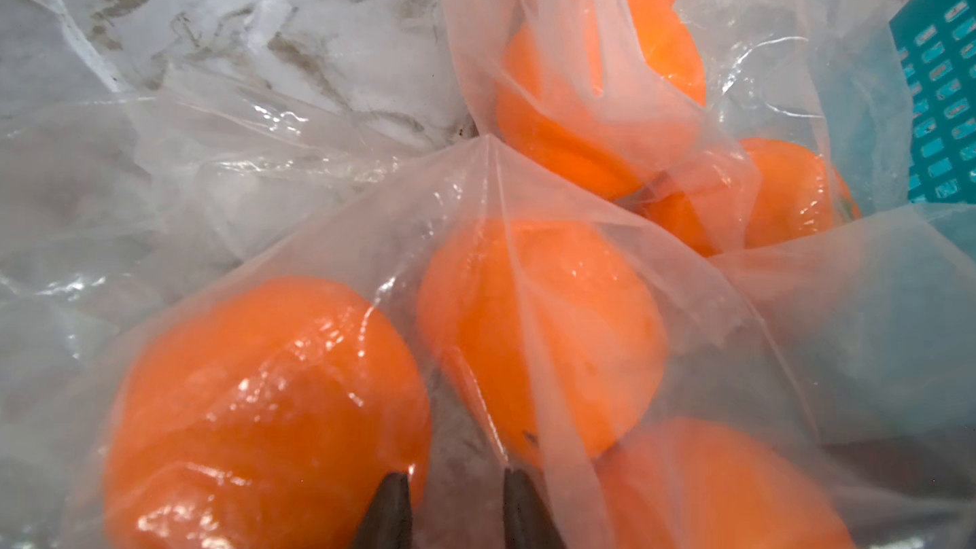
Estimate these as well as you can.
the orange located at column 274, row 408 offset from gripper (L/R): 3.6 cm to the left
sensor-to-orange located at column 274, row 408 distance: 9.0 cm
